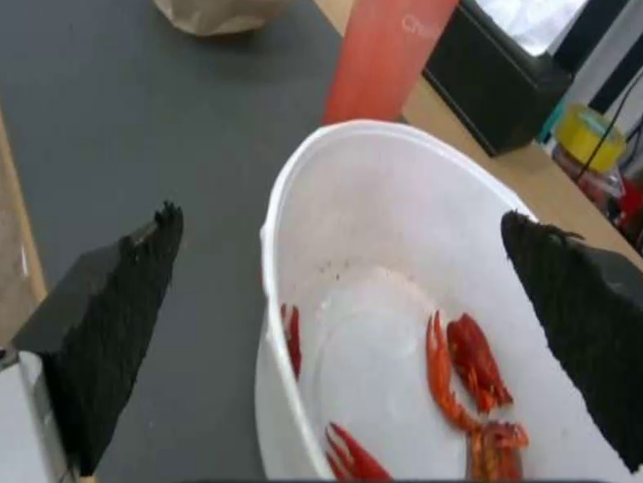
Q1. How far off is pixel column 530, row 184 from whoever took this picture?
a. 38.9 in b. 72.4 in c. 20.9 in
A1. c

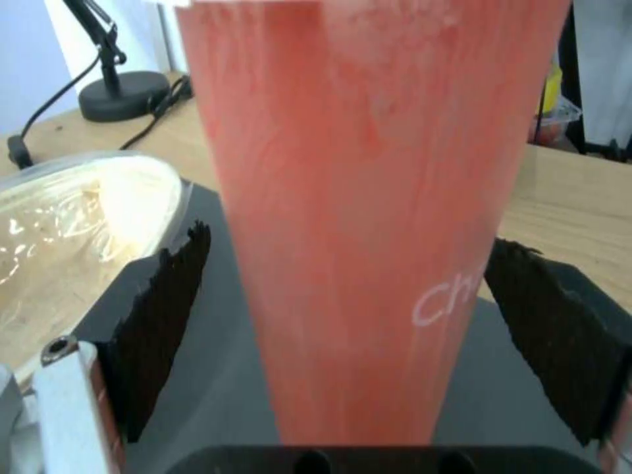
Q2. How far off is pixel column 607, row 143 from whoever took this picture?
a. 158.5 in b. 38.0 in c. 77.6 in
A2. c

